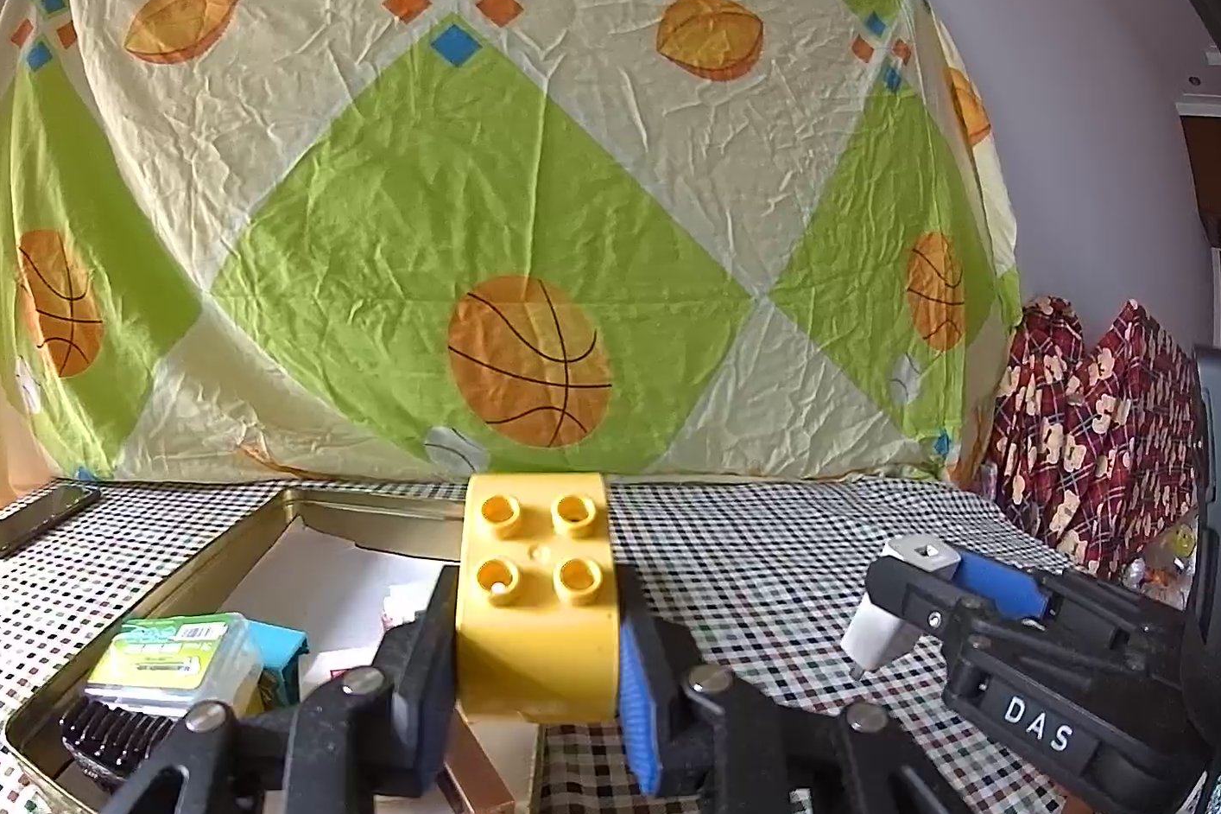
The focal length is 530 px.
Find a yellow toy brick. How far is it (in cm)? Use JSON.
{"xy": [539, 600], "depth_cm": 9.9}
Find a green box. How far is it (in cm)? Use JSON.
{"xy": [176, 660], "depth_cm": 15.4}
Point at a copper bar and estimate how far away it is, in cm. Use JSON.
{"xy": [478, 777], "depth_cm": 16.0}
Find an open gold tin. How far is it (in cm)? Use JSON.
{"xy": [224, 556], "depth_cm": 27.7}
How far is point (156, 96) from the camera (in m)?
0.33
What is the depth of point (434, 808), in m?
0.16
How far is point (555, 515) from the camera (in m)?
0.11
